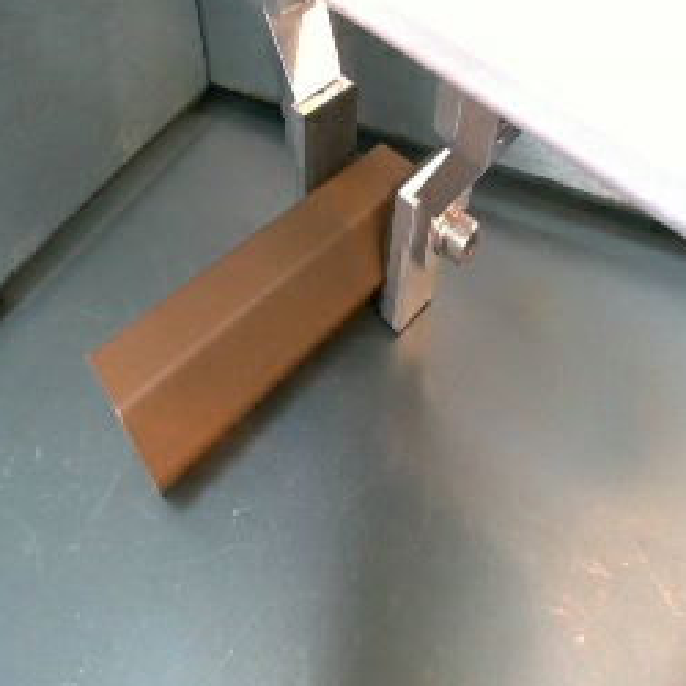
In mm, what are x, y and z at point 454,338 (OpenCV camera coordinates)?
(36, -1, 140)

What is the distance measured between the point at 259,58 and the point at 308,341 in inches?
4.77

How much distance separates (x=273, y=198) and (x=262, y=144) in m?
0.032

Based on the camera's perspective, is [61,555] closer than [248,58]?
Yes

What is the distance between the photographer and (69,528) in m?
0.107

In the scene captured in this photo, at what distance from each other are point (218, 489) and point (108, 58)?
144 millimetres

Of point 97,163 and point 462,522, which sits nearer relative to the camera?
point 462,522

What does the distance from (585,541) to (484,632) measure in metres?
0.033

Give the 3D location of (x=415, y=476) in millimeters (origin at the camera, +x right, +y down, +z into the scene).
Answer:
(20, 27, 116)

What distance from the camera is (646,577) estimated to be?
0.104 m

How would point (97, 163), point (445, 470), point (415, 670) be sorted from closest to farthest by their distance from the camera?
point (415, 670) → point (445, 470) → point (97, 163)

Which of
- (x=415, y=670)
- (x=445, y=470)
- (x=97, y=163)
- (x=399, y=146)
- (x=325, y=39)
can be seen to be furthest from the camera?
(x=399, y=146)

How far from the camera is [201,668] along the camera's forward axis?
0.092 meters

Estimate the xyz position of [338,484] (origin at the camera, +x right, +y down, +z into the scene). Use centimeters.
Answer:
(-0.1, 2.8, 11.4)

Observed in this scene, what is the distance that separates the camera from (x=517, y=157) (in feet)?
0.548

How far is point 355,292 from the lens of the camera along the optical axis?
0.141 meters

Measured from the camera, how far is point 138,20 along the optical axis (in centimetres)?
18.3

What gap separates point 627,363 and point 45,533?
0.170 metres

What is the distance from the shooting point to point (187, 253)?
158 mm

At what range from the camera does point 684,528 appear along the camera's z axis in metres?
0.110

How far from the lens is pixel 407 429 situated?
123 mm

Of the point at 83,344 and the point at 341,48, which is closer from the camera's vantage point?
the point at 83,344
